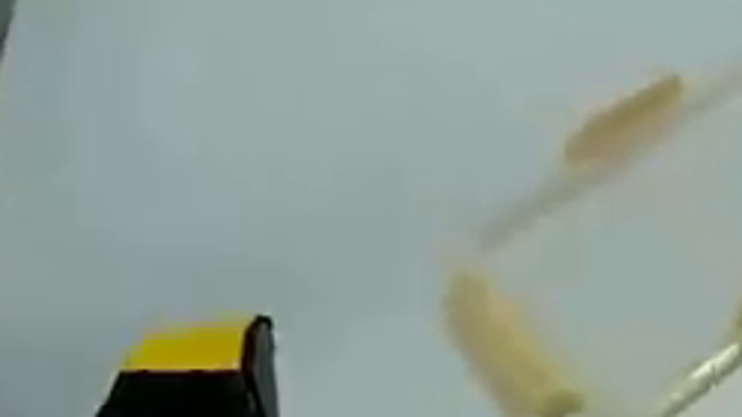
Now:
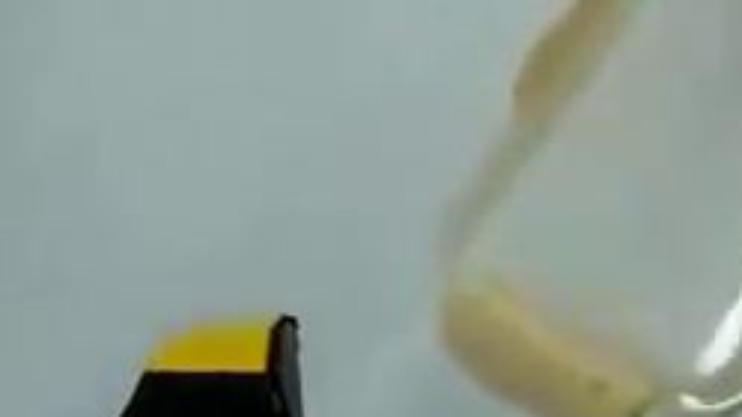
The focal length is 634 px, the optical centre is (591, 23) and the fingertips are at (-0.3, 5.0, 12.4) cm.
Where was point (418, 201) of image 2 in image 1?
[462, 208]
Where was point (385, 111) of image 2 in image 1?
[461, 133]
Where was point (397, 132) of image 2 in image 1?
[465, 152]
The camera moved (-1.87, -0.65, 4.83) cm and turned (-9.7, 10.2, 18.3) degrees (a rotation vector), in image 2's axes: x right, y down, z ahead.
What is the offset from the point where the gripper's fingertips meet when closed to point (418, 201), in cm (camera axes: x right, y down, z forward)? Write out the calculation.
In image 1: (462, 208)
Lens distortion: small
With the camera's turn undone = (462, 208) rotated by (9.7, -10.2, -18.3) degrees = (398, 152)
Disparity in y = 152 − 201 = -49 px
Pixels from centre = 152 − 23 = 129 px
Depth = (focal length × move down − pixels from centre × move ahead) ÷ disparity = (634 × (-0.65) − 129 × 4.83) ÷ (-49) = (-412.1 − 623.07) ÷ (-49) = -1035.17 ÷ (-49) = 21.1 cm
Right of the camera ≈ -6.1 cm
Down from the camera ≈ 6.3 cm
From the fingertips = (right, down, depth) − fingertips = (-6.1, 6.3, 21.1) − (-0.3, 5.0, 12.4) = (-5.8, 1.3, 8.7) cm
Between the fingers? no
